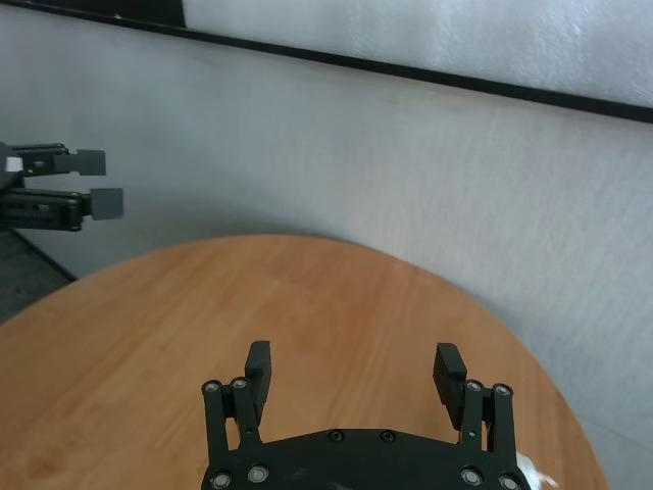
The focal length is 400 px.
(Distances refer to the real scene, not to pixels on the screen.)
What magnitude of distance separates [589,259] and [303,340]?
0.307 m

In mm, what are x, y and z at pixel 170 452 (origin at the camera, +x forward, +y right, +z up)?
(326, -127, -168)

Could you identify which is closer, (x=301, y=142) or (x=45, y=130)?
(x=301, y=142)

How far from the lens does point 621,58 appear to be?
307 mm

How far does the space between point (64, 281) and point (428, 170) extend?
5.520 feet

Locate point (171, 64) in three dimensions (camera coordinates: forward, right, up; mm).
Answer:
(656, -254, 300)

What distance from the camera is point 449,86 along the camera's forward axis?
0.413 metres

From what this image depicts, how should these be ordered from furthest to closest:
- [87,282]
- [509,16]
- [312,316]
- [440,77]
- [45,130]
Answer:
[45,130]
[87,282]
[312,316]
[440,77]
[509,16]

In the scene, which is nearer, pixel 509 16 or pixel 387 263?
pixel 509 16

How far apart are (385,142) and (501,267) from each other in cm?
20.3

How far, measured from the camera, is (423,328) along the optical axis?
0.451 m

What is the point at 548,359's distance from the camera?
0.487m

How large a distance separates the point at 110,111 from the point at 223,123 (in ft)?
1.178

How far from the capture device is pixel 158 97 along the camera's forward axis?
2.360 ft

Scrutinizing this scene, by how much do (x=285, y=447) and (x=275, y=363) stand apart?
305 mm

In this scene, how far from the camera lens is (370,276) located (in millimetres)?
525

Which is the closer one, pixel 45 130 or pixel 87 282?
pixel 87 282

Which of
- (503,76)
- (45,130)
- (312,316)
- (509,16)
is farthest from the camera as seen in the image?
(45,130)

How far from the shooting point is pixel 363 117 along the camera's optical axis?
19.33 inches

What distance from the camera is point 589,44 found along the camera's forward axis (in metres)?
0.315

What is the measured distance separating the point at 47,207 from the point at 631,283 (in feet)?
1.621

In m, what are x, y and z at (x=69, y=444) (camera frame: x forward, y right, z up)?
(0.328, -0.211, -0.162)

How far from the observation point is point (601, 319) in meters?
0.427
